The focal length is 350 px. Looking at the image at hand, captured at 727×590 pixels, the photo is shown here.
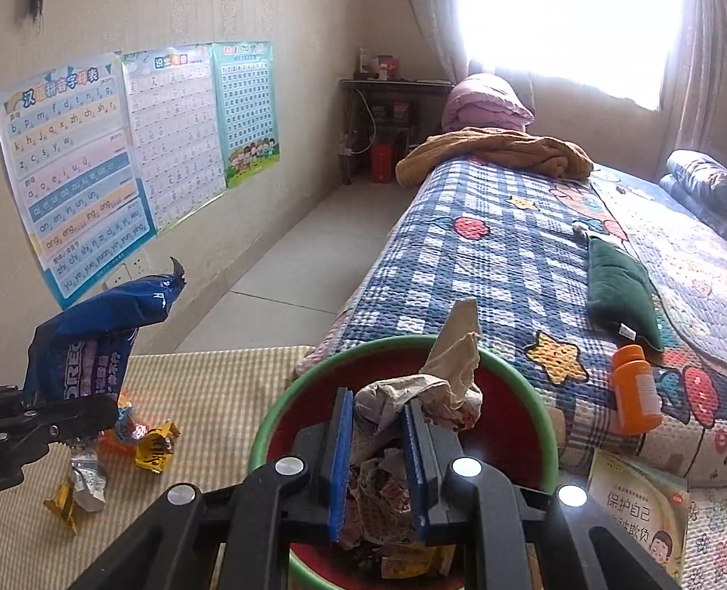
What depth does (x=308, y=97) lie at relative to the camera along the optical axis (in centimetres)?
164.1

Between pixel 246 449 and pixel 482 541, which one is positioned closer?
pixel 482 541

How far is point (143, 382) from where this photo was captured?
0.433m

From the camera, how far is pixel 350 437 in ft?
0.309

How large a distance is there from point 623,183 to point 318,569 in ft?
5.753

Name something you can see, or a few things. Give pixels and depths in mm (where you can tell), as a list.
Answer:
- quilt-covered bed [515, 251]: 637 mm
- curtained window [567, 12]

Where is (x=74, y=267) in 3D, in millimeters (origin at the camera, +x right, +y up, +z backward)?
(-753, 86, -680)

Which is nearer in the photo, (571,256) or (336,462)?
(336,462)

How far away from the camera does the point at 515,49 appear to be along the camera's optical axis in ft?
5.870

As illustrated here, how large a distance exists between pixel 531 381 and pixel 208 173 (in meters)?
1.202

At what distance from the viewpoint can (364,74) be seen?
2.112 m

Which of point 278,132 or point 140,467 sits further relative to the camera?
point 278,132

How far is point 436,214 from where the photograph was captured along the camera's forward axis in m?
0.745

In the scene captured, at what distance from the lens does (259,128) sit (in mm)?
1344

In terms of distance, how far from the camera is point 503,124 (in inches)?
63.98

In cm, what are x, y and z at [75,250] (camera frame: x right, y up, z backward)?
(-74.8, 13.0, -67.5)

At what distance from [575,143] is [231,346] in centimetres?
254.0

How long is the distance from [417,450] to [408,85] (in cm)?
247.7
